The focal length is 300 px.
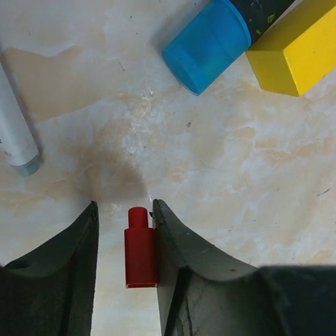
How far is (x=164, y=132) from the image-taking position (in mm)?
151

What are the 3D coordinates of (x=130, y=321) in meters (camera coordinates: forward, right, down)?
(0.188, -0.024, 0.096)

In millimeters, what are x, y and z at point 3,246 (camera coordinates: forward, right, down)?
(135, -79, 38)

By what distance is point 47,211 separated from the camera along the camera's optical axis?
13.9 centimetres

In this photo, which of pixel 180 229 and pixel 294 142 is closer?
pixel 180 229

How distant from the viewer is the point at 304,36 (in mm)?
135

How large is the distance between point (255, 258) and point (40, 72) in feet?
0.588

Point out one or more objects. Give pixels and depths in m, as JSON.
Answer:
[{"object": "red cap", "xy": [140, 255], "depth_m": 0.123}]

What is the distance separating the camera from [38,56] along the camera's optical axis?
0.375 feet

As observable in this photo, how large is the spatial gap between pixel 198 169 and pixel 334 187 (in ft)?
0.364

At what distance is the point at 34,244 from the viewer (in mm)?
142

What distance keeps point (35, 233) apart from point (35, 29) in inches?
3.61

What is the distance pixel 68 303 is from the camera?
0.211ft

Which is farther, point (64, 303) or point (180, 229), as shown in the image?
point (180, 229)

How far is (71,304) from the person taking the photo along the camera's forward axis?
6.7cm

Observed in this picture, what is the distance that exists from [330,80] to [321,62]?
4.8 centimetres

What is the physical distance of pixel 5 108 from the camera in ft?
0.354
